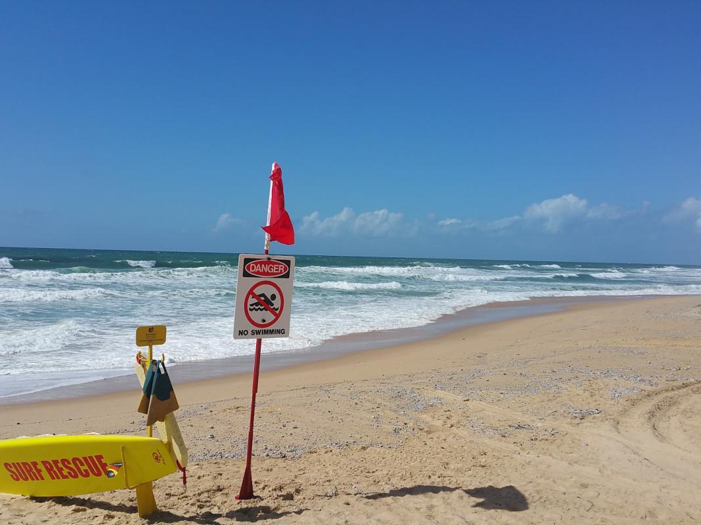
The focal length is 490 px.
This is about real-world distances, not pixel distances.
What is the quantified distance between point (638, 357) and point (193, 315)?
12935 millimetres

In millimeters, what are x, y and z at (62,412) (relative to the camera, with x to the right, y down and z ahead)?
(-3925, 2048, 6797)

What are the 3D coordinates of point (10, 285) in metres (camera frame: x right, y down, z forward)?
(-16.83, 1.17, 24.79)

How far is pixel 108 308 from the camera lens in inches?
690

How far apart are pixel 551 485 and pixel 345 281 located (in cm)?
3295

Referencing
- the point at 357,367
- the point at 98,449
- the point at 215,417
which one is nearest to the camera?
the point at 98,449

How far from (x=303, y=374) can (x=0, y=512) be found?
5779 millimetres

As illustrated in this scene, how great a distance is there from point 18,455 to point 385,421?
3.75 metres

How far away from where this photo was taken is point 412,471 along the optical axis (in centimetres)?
464

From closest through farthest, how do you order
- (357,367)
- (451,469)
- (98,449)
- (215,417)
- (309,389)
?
1. (98,449)
2. (451,469)
3. (215,417)
4. (309,389)
5. (357,367)

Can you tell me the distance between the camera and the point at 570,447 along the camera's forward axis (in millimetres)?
5090

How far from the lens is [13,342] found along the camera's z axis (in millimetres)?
10883

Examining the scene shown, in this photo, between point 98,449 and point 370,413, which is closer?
point 98,449

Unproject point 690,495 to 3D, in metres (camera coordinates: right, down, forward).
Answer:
(2.83, 1.94, 4.07)

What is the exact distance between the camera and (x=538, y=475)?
14.7 ft

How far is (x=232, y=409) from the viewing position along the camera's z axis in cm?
659

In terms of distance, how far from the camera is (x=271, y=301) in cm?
412

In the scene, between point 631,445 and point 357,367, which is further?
point 357,367

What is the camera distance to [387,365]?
10.0m

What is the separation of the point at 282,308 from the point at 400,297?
2202cm

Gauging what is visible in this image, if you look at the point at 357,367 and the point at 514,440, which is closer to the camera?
the point at 514,440

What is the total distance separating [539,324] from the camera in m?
16.9

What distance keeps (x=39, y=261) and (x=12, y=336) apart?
4239cm
